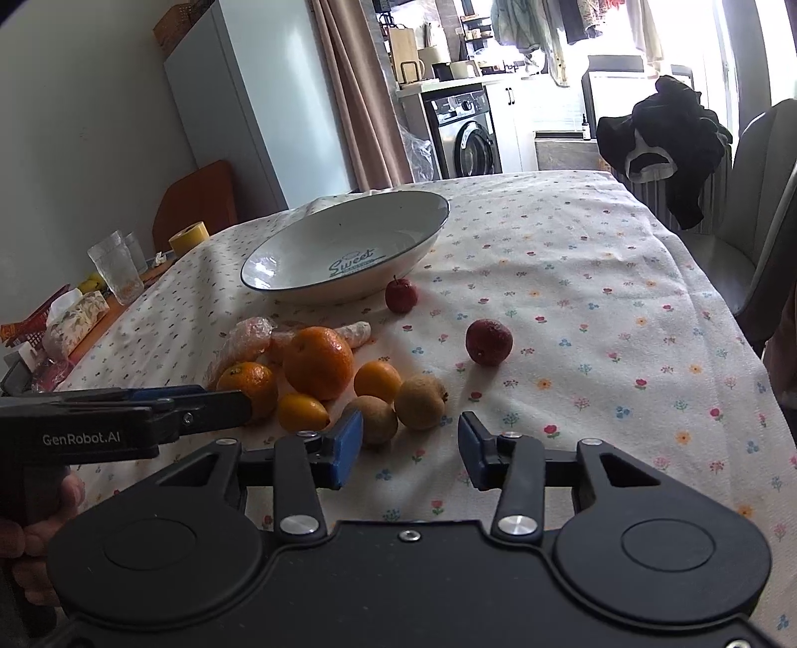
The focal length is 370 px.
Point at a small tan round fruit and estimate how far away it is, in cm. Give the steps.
Position in the image: (422, 397)
Endpoints: (409, 378), (433, 426)
Apparent size = √((433 − 409)² + (426 − 378)²) = 54 px
Physical size ≈ 2.6 cm
Depth = focal length × physical size ÷ apparent size = 370 × 2.6 ÷ 54 = 17.8 cm
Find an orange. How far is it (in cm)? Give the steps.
Position in the image: (317, 361)
Endpoints: (290, 342), (348, 384)
Apparent size = √((348 − 290)² + (384 − 342)²) = 72 px
Physical size ≈ 4.0 cm
Depth = focal length × physical size ÷ apparent size = 370 × 4.0 ÷ 72 = 20.6 cm
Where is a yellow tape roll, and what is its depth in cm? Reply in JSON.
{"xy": [184, 242], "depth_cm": 59.0}
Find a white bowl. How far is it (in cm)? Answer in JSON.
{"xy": [338, 255], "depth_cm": 37.3}
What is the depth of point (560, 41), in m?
1.387
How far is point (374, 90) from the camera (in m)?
1.165
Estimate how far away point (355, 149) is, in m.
1.207
